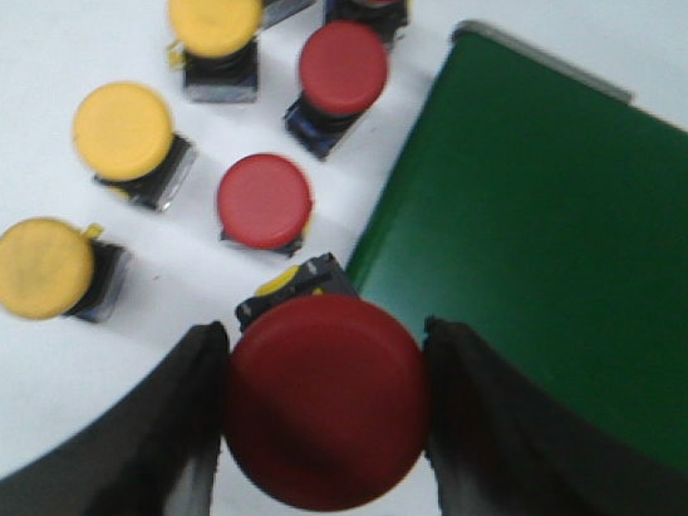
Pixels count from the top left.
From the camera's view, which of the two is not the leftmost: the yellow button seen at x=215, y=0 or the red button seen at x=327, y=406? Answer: The red button
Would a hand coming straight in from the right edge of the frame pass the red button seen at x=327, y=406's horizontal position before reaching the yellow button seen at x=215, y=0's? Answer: Yes
